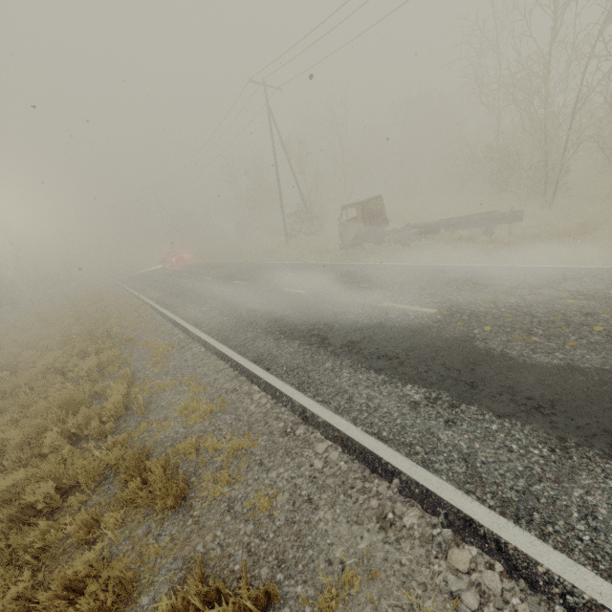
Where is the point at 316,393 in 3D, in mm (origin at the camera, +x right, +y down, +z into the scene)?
(190, 1513, 5293)

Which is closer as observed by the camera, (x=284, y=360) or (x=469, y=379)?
(x=469, y=379)

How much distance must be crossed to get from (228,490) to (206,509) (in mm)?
326

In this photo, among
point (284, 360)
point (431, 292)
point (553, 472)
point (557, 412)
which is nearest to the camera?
point (553, 472)

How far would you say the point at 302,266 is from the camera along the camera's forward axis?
15.6 m

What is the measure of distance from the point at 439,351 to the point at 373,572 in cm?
352

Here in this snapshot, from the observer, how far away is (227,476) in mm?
4164

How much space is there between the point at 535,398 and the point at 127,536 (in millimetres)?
5416

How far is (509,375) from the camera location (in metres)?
4.38

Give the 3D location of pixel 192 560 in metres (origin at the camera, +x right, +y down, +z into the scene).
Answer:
(-1.23, 2.78, 3.33)

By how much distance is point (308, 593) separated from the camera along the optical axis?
9.16ft

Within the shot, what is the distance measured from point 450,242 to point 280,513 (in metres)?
11.7

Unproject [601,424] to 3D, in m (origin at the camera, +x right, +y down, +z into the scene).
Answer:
(3.22, 1.29, 3.34)

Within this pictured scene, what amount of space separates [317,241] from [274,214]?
22491mm

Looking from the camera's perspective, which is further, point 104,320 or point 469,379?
point 104,320

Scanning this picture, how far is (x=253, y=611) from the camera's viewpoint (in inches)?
102

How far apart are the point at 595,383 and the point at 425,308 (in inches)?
138

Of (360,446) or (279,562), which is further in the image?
(360,446)

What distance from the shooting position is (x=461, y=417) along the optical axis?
395cm

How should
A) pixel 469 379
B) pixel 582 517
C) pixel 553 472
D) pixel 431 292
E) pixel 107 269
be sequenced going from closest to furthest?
pixel 582 517 < pixel 553 472 < pixel 469 379 < pixel 431 292 < pixel 107 269

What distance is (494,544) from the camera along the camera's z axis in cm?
269

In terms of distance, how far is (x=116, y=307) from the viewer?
63.9ft
